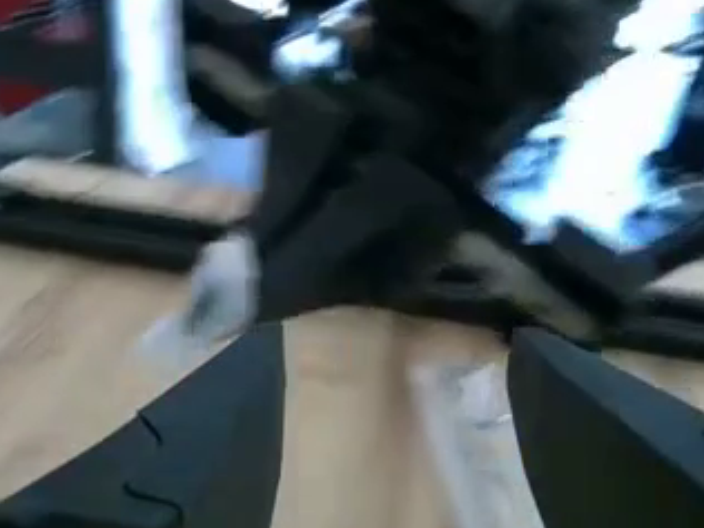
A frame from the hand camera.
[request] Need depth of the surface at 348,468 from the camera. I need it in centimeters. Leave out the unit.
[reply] 40
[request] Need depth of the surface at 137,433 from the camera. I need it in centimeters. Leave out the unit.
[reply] 7
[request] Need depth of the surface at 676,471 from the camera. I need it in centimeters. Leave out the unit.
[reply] 7
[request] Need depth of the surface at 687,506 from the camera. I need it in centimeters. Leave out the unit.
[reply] 6
